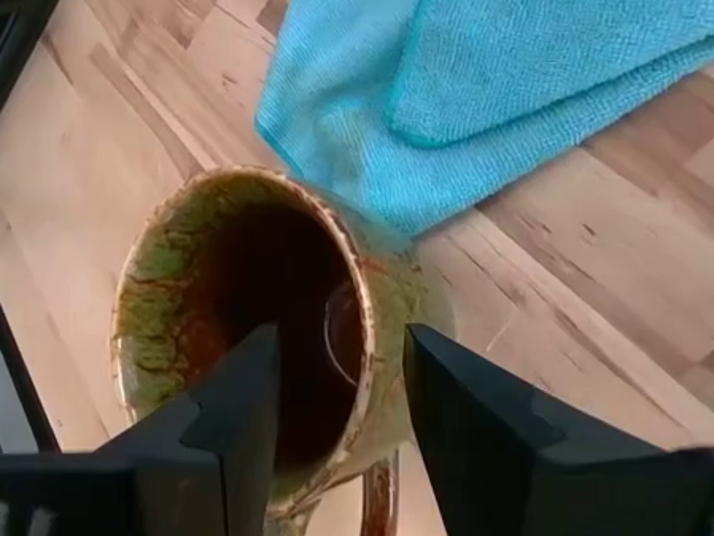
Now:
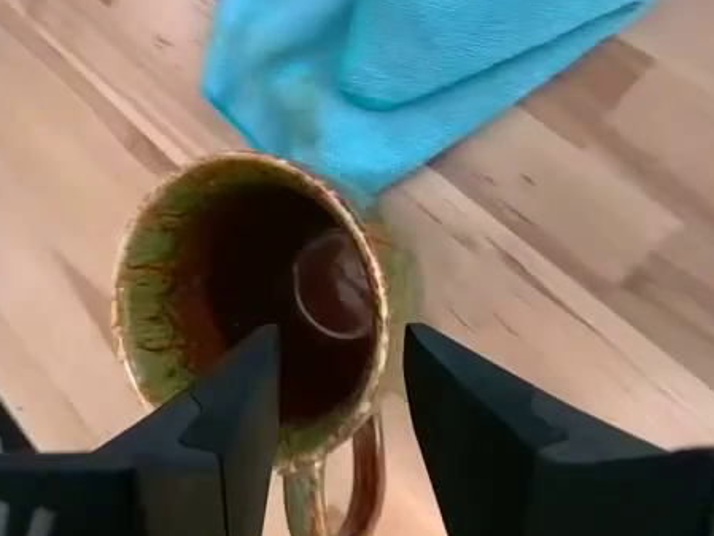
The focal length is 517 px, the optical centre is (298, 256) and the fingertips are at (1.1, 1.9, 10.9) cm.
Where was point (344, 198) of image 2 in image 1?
[341, 218]
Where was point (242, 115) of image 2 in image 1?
[292, 150]
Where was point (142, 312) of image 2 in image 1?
[143, 329]
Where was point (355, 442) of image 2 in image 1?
[365, 490]
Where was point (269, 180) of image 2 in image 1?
[275, 199]
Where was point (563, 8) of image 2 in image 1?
[636, 40]
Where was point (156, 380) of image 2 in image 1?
[148, 400]
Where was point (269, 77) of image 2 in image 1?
[320, 112]
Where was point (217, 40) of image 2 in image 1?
[272, 75]
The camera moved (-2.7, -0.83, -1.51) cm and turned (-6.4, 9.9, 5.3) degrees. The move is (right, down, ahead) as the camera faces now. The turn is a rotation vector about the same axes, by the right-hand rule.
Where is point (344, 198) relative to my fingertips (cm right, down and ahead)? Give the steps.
In image 1: (341, 218)
Lens distortion: small
Corrected for the turn = (341, 218) rotated by (6.4, -9.9, -5.3) degrees = (245, 159)
Parallax in x = 245 - 344 = -99 px
Pixels from centre = 245 - 298 = -53 px
Depth = (focal length * move right - pixels from centre * move ahead) / parallax = (517 * (-2.7) - (-53) * (-1.51)) / (-99) = (-1395.9 - 80.03) / (-99) = -1475.93 / (-99) = 14.9 cm
Right of the camera = (x - centre x) * depth / focal length = (344 - 298) * 14.9 / 517 = 1.3 cm
Down from the camera = (y - centre y) * depth / focal length = (198 - 256) * 14.9 / 517 = -1.7 cm
Offset = (right, down, depth) - fingertips = (1.3, -1.7, 14.9) - (1.1, 1.9, 10.9) = (0.2, -3.6, 4.0) cm
If I closed now, would that point be between the fingertips? no
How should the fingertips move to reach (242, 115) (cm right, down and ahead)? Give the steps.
In image 1: (292, 150)
Lens distortion: small
Corrected for the turn = (292, 150) rotated by (6.4, -9.9, -5.3) degrees = (187, 91)
Parallax in x = 187 - 242 = -55 px
Pixels from centre = 187 - 298 = -111 px
Depth = (focal length * move right - pixels from centre * move ahead) / parallax = (517 * (-2.7) - (-111) * (-1.51)) / (-55) = (-1395.9 - 167.61) / (-55) = -1563.51 / (-55) = 28.4 cm
Right of the camera = (x - centre x) * depth / focal length = (242 - 298) * 28.4 / 517 = -3.1 cm
Down from the camera = (y - centre y) * depth / focal length = (115 - 256) * 28.4 / 517 = -7.7 cm
Offset = (right, down, depth) - fingertips = (-3.1, -7.7, 28.4) - (1.1, 1.9, 10.9) = (-4.2, -9.6, 17.5) cm
If I closed now, would that point be between the fingertips? no
